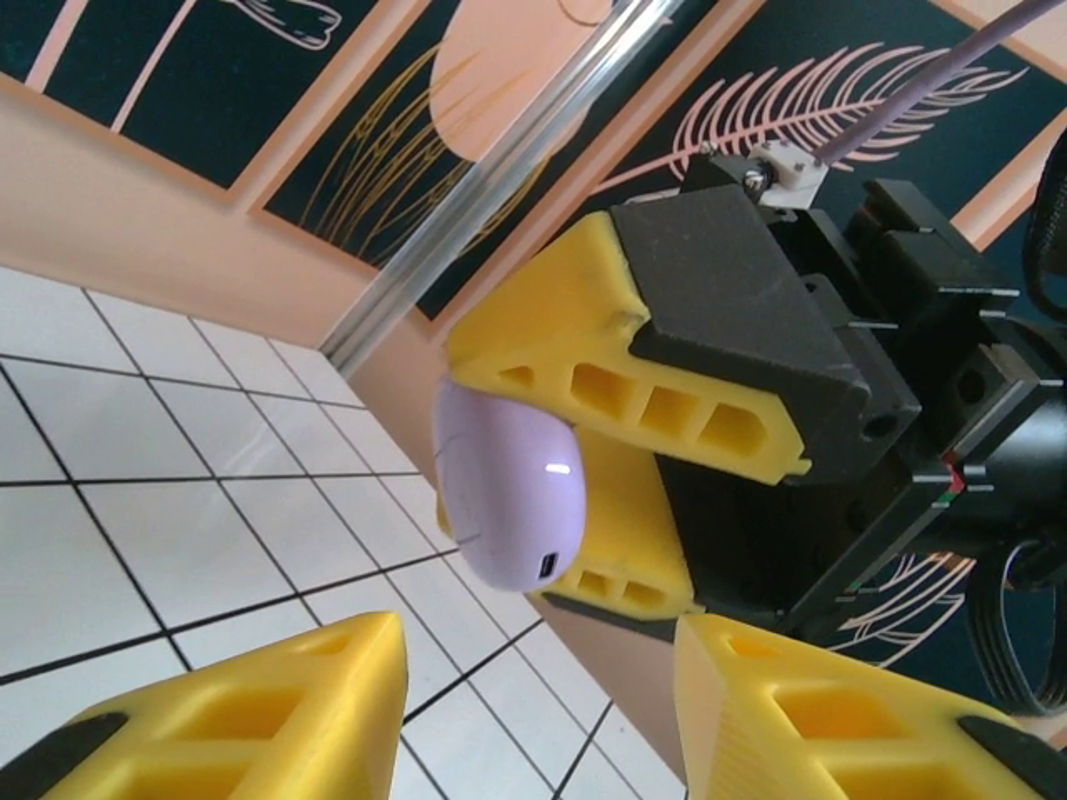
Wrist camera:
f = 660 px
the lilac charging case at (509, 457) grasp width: 0.03 meters
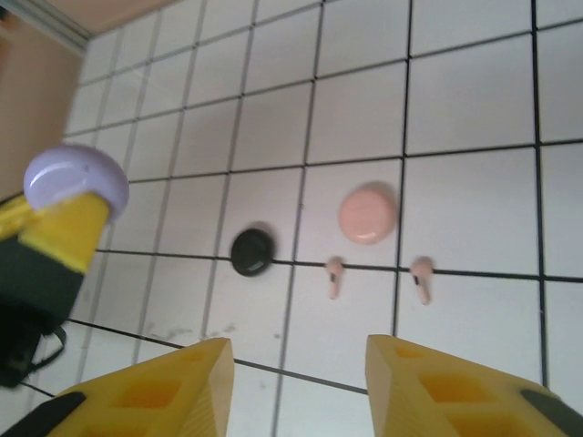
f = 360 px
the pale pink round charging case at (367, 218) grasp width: 0.05 meters
